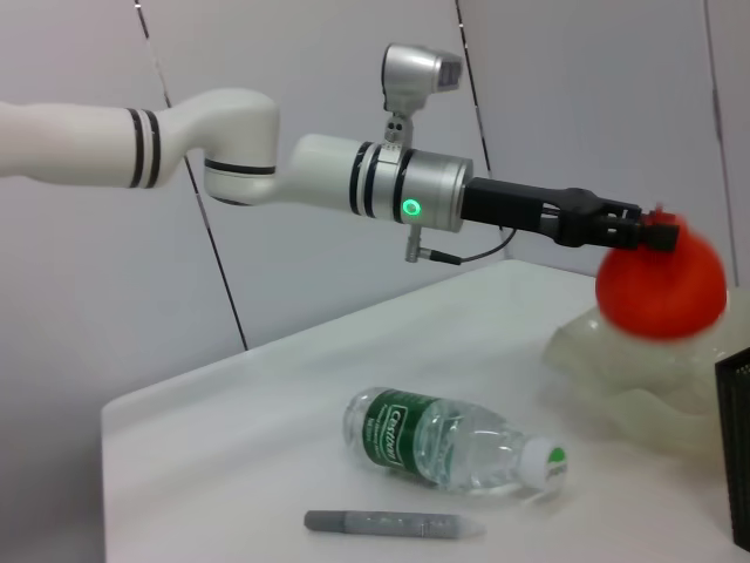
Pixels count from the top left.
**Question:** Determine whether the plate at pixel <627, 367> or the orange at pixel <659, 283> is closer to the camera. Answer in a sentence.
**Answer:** In the depth comparison of the plate at pixel <627, 367> and the orange at pixel <659, 283>, the closer one is the orange.

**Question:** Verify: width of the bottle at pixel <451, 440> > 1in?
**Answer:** yes

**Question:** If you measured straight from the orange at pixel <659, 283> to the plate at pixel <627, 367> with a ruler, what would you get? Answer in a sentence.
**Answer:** Taking depth into account, the orange at pixel <659, 283> and the plate at pixel <627, 367> are 5.5in apart.

